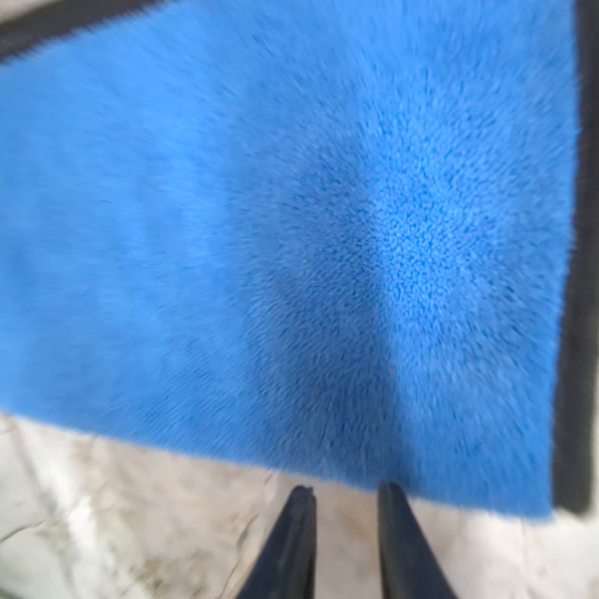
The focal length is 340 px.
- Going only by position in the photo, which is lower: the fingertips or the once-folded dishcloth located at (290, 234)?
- The fingertips.
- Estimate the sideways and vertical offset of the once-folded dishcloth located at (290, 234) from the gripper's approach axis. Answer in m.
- 0.019 m to the left; 0.059 m up.
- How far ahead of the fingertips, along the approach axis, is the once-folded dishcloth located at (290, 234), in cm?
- Roughly 4.5 cm.
